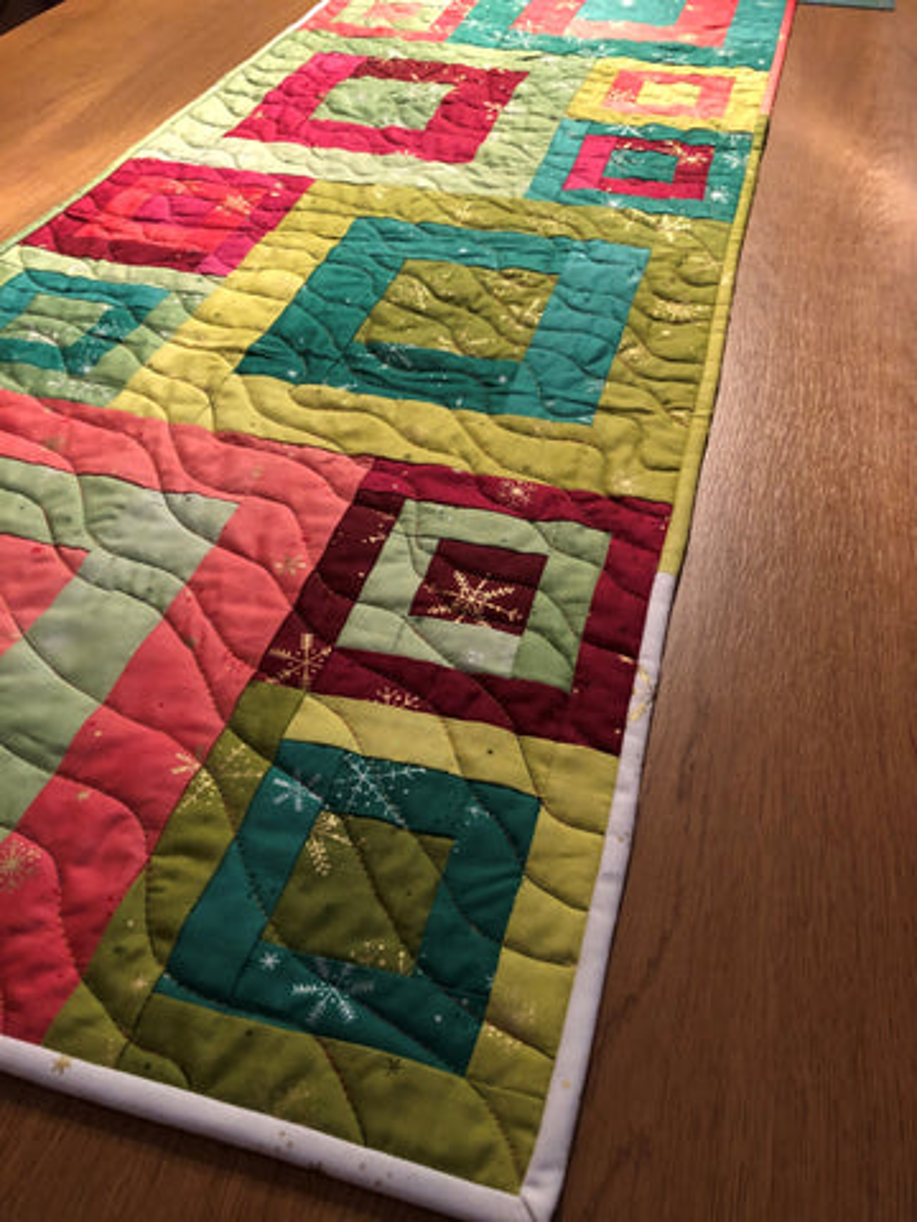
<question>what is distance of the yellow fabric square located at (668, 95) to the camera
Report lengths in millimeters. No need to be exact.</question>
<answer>1024 millimetres</answer>
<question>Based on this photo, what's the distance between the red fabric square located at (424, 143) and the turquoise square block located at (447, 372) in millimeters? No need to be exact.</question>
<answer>253 millimetres</answer>
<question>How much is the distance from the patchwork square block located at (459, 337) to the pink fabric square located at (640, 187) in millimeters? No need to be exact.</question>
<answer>195 millimetres</answer>
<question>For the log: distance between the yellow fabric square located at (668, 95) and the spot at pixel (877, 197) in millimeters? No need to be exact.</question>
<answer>177 millimetres</answer>
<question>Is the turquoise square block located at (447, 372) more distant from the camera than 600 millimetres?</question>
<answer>yes</answer>
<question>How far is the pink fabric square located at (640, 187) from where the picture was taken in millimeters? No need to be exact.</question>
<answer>934 millimetres</answer>
